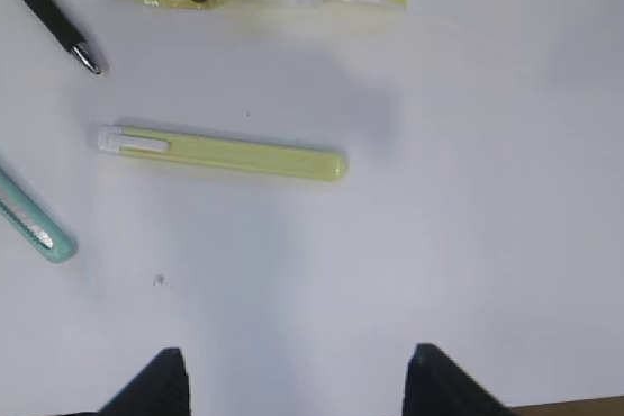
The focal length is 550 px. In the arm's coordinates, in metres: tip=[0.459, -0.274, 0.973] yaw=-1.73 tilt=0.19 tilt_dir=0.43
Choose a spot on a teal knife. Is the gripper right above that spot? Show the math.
Teal knife: at (3, 189)
Going straight down, the gripper lands at: (322, 203)
Gap right in the picture ≈ -0.171 m
Gap up in the picture ≈ 0.006 m
Picture right, in the arm's axes = (cos(yaw), sin(yaw)) = (cos(-1.73), sin(-1.73)) = (-0.159, -0.987)
Picture up, in the arm's axes = (-sin(yaw), cos(yaw)) = (0.987, -0.159)
Move = gap right × picture right + gap up × picture up = -0.171 × (-0.159, -0.987) + 0.006 × (0.987, -0.159) = (0.033, 0.168) m
Goal = tip + move = (0.459, -0.274) + (0.033, 0.168) = (0.492, -0.106) m
Length of the move = √(0.033² + 0.168²) = 0.171 m
Lined up (within 0.02 m)? 0.171 ≥ 0.02, so no
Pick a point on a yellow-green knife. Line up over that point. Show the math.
Yellow-green knife: at (226, 155)
Going straight down, the gripper lands at: (322, 203)
Gap right in the picture ≈ -0.049 m
Gap up in the picture ≈ 0.026 m
Picture right, in the arm's axes = (cos(yaw), sin(yaw)) = (cos(-1.73), sin(-1.73)) = (-0.159, -0.987)
Picture up, in the arm's axes = (-sin(yaw), cos(yaw)) = (0.987, -0.159)
Move = gap right × picture right + gap up × picture up = -0.049 × (-0.159, -0.987) + 0.026 × (0.987, -0.159) = (0.033, 0.044) m
Goal = tip + move = (0.459, -0.274) + (0.033, 0.044) = (0.492, -0.230) m
Length of the move = √(0.033² + 0.044²) = 0.055 m
Lined up already (within 0.02 m)? 0.055 ≥ 0.02, so no
